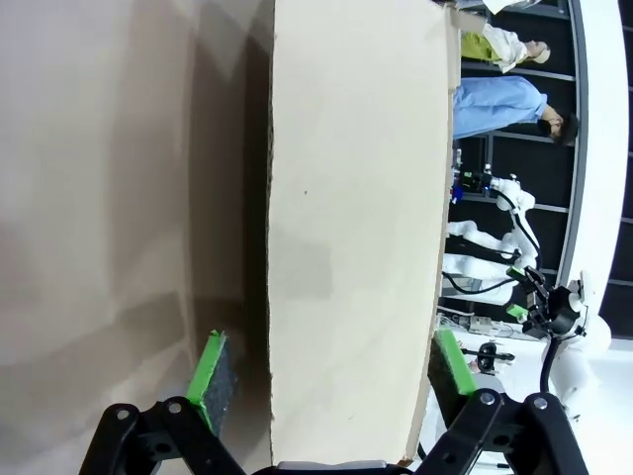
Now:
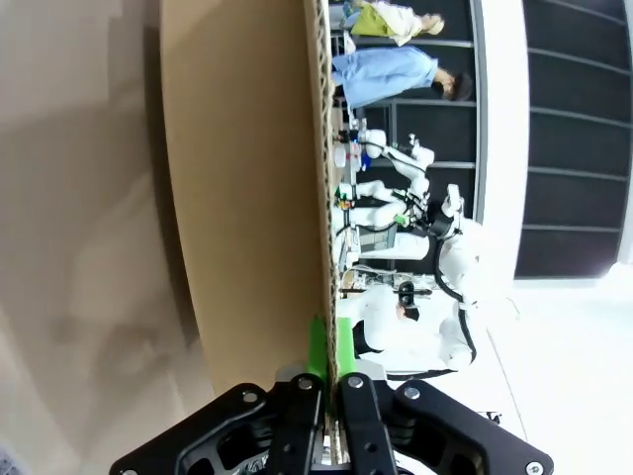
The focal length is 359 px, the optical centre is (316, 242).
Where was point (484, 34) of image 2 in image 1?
[586, 68]
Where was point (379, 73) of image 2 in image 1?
[486, 103]
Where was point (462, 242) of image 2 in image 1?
[582, 343]
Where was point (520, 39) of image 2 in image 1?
[622, 76]
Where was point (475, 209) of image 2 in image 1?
[562, 259]
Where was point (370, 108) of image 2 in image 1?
[467, 138]
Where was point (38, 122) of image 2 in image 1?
out of view
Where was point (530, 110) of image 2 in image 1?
[628, 155]
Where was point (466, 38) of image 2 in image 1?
[567, 71]
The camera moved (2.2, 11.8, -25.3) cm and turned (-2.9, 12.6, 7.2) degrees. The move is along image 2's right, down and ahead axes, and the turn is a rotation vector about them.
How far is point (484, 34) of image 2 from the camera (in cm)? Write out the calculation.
Match in image 1: (586, 68)
Lens distortion: too large to triangulate
Depth ~ 379.4 cm
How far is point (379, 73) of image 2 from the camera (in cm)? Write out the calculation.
Match in image 1: (486, 103)
Lens distortion: too large to triangulate
Depth ~ 215.1 cm
